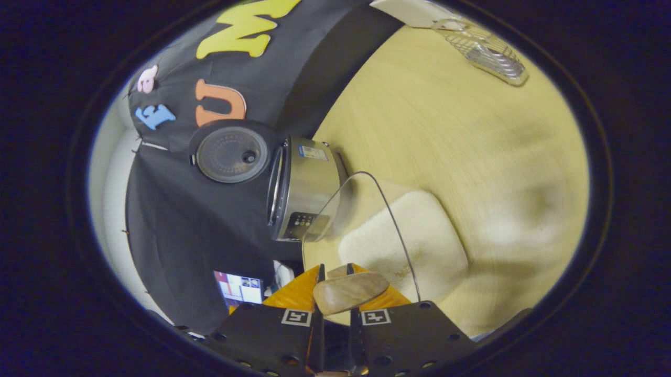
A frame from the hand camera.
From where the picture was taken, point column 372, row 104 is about 14.1 in away.
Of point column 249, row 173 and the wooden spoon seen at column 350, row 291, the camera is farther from point column 249, row 173.
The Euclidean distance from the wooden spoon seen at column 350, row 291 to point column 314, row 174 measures 11.4 in.
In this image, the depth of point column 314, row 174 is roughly 13.5 in.
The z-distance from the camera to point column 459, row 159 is 7.3 in.
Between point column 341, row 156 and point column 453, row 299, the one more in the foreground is point column 453, row 299.
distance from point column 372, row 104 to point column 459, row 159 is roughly 11.2 in
